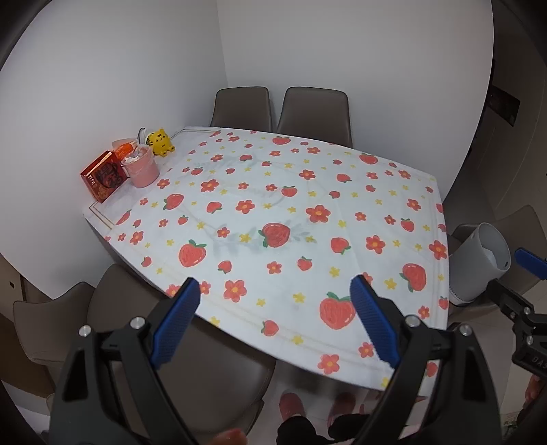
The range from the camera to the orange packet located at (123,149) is 0.72 meters.
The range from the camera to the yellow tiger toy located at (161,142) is 0.84 meters.
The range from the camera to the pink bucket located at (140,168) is 0.66 meters.
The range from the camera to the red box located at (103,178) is 0.65 meters.
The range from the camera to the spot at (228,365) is 0.55 meters.
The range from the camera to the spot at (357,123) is 1.14 meters.
